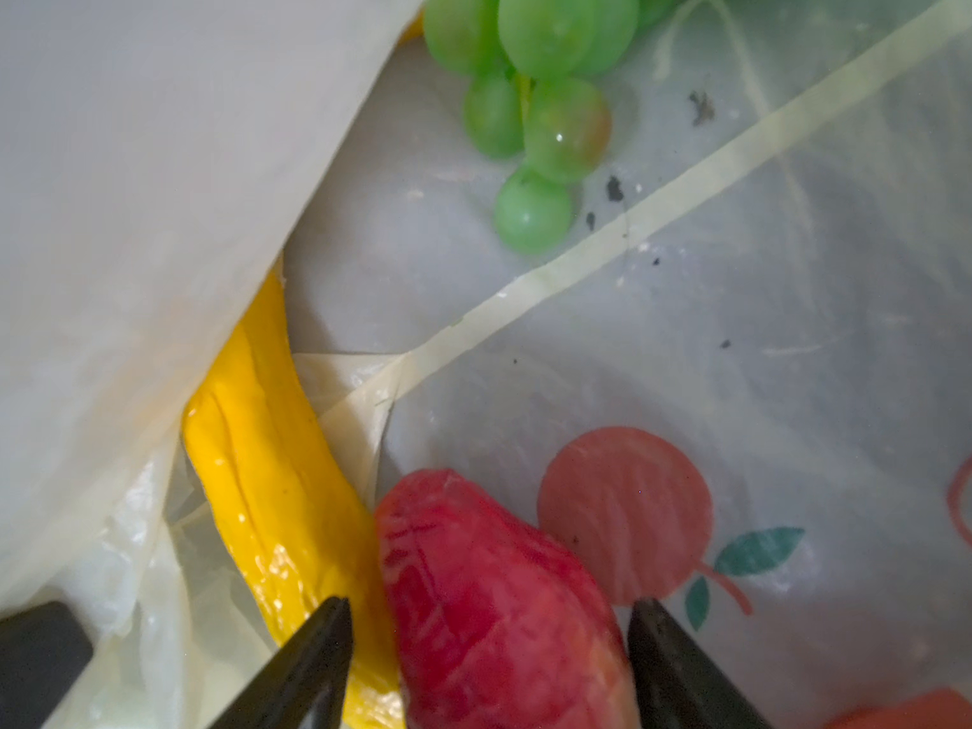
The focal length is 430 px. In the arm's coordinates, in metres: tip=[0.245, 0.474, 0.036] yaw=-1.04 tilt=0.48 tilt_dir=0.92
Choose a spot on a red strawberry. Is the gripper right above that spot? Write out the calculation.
Red strawberry: pixel (498, 624)
Going straight down, the gripper lands at: (488, 617)
Error right in the picture ≈ 0.005 m
Error up in the picture ≈ 0.008 m
Picture right, in the arm's axes = (cos(yaw), sin(yaw)) = (cos(-1.04), sin(-1.04)) = (0.506, -0.862)
Picture up, in the arm's axes = (-sin(yaw), cos(yaw)) = (0.862, 0.506)
Move = error right × picture right + error up × picture up = 0.005 × (0.506, -0.862) + 0.008 × (0.862, 0.506) = (0.009, 0.000) m
New position = tip + move = (0.245, 0.474) + (0.009, 0.000) = (0.254, 0.474) m
Distance to move = √(0.009² + 0.000²) = 0.009 m
Lined up (within 0.02 m)? 0.009 < 0.02, so yes
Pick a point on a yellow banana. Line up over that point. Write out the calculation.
Yellow banana: pixel (265, 478)
Going straight down, the gripper lands at: (488, 617)
Error right in the picture ≈ -0.052 m
Error up in the picture ≈ 0.028 m
Picture right, in the arm's axes = (cos(yaw), sin(yaw)) = (cos(-1.04), sin(-1.04)) = (0.506, -0.862)
Picture up, in the arm's axes = (-sin(yaw), cos(yaw)) = (0.862, 0.506)
Move = error right × picture right + error up × picture up = -0.052 × (0.506, -0.862) + 0.028 × (0.862, 0.506) = (-0.002, 0.059) m
New position = tip + move = (0.245, 0.474) + (-0.002, 0.059) = (0.243, 0.533) m
Distance to move = √((-0.002)² + 0.059²) = 0.059 m
Lined up before moving (within 0.02 m)? 0.059 ≥ 0.02, so no
